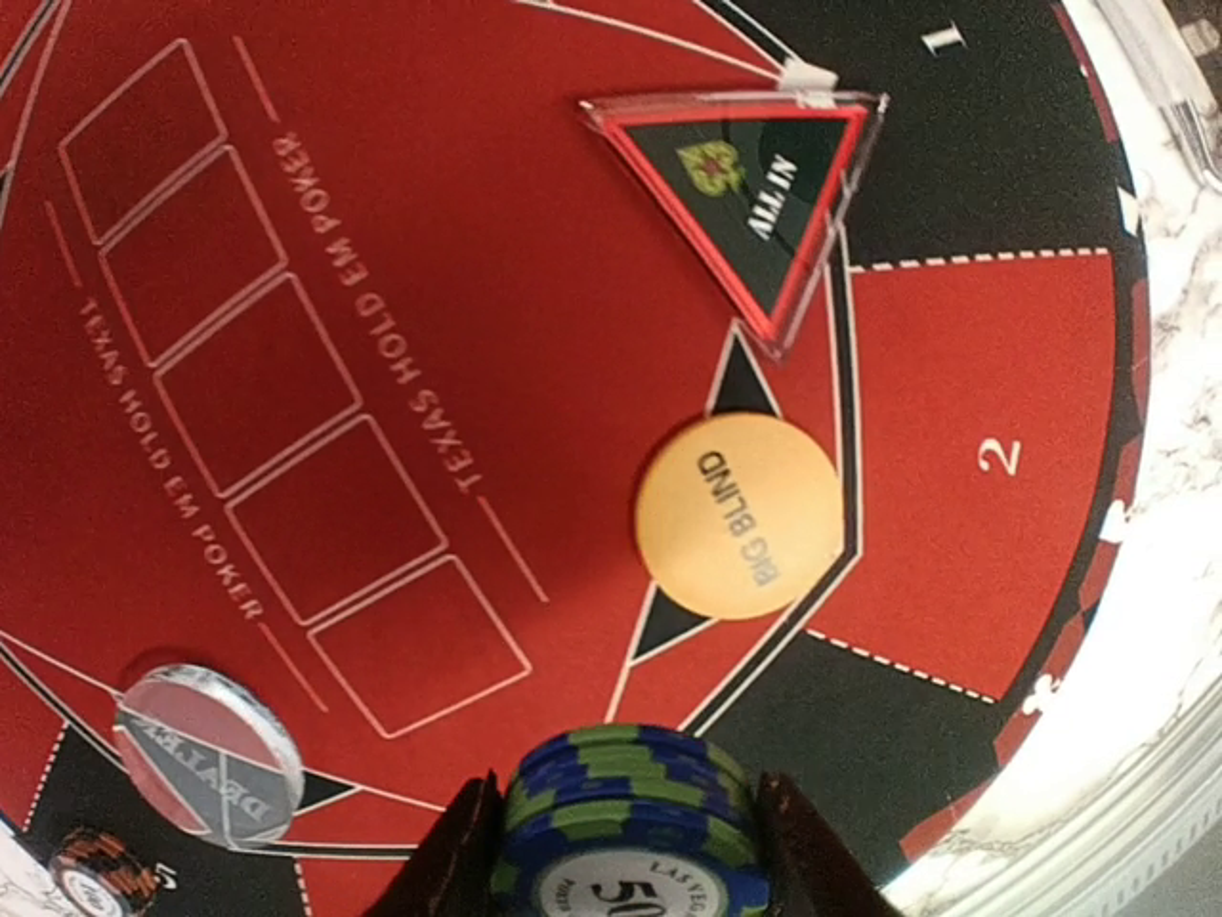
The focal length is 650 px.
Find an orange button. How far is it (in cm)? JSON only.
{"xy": [739, 518], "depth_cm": 14.3}
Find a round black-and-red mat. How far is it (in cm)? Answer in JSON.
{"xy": [289, 230], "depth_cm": 12.4}
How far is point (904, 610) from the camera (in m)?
0.157
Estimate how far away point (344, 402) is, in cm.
13.4
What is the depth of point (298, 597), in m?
0.142
